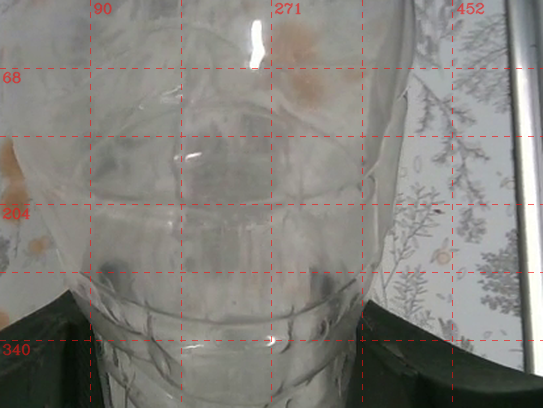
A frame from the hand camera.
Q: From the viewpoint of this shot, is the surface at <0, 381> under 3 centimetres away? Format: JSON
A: {"result": false}
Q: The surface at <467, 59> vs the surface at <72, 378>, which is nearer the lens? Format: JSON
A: {"result": "surface at <72, 378>"}
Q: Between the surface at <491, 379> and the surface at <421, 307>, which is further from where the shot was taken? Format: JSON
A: {"result": "surface at <421, 307>"}
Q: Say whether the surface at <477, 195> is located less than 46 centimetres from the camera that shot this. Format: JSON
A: {"result": true}
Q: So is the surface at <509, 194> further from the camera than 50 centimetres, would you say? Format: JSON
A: {"result": false}
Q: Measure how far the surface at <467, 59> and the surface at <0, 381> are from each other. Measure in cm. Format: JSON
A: {"result_cm": 36.9}
